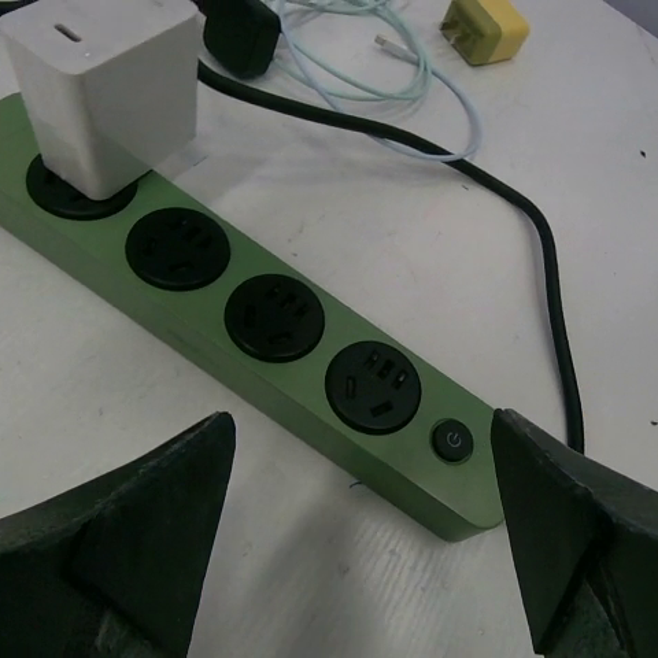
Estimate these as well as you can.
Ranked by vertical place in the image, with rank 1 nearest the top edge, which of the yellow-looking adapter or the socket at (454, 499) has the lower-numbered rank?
The yellow-looking adapter
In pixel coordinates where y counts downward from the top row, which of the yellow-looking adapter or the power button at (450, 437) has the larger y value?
The power button
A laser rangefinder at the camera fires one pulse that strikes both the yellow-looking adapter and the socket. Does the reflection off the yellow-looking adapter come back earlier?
No
